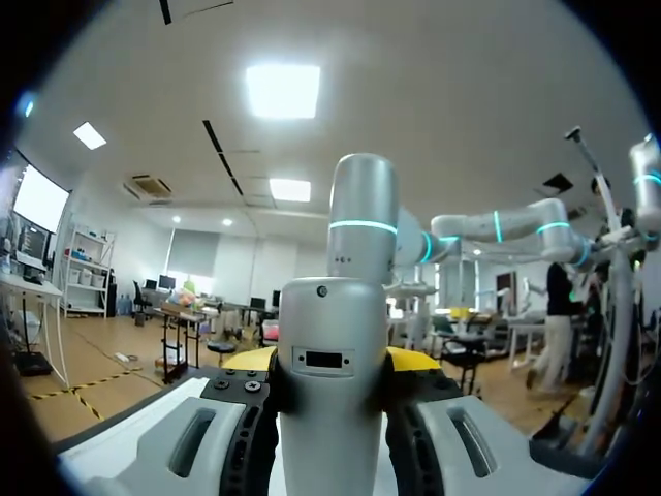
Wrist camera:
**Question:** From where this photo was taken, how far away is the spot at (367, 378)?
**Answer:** The spot at (367, 378) sits about 7.6 cm away.

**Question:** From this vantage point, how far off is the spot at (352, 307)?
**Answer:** 7.9 cm, roughly.

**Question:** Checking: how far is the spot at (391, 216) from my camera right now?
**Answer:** Its depth is about 28.9 cm.

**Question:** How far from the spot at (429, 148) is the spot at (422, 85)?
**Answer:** Somewhere around 87.1 cm.

